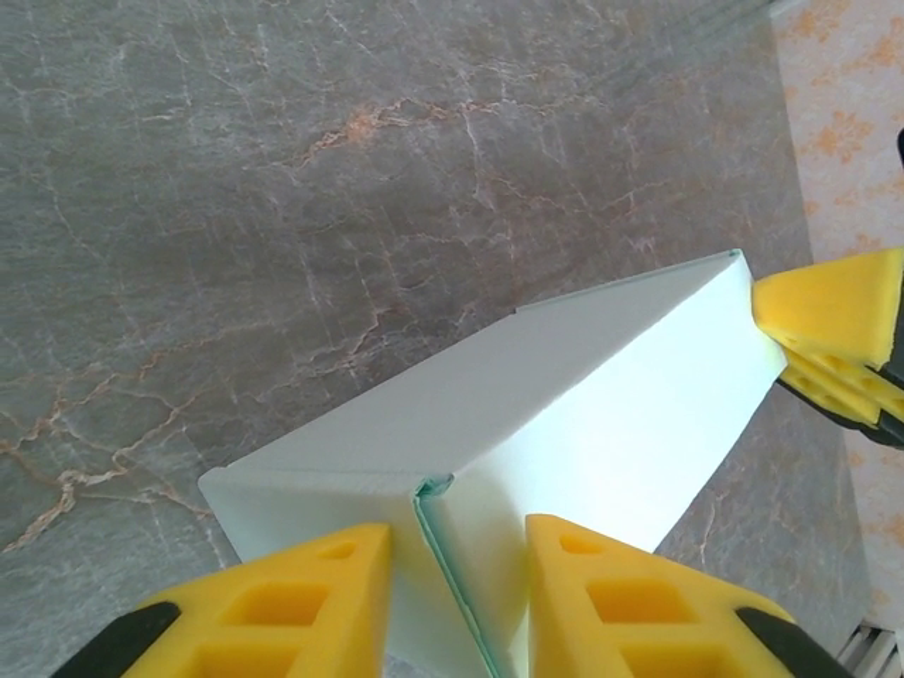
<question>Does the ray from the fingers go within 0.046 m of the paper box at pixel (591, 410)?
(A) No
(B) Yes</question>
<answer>(B) Yes</answer>
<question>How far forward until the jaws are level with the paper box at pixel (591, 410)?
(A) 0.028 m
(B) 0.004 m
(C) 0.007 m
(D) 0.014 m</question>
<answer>(A) 0.028 m</answer>
